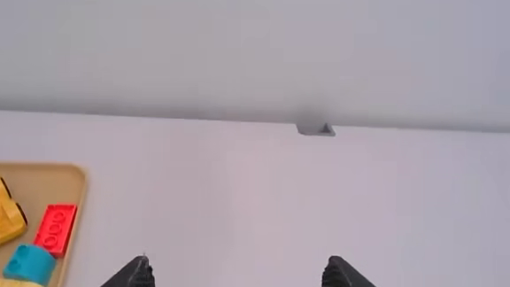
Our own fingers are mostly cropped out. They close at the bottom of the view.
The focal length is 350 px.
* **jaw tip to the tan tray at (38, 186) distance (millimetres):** 415
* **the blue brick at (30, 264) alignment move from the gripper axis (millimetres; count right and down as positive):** -196, 171
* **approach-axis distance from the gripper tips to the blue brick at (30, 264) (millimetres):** 177
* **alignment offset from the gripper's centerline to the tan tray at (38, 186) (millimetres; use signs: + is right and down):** -246, 157
